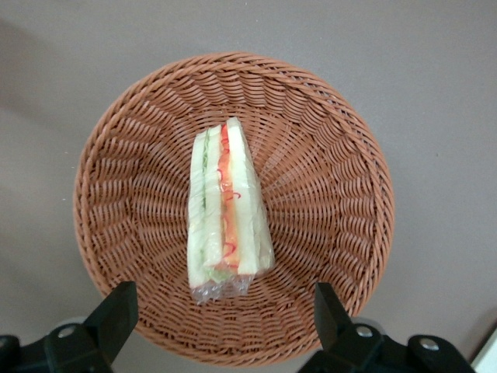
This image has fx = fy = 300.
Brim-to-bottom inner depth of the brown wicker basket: 2 inches
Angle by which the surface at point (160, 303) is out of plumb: 33°
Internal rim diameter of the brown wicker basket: 11 inches
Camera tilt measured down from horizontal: 81°
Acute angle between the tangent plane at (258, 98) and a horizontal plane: 62°
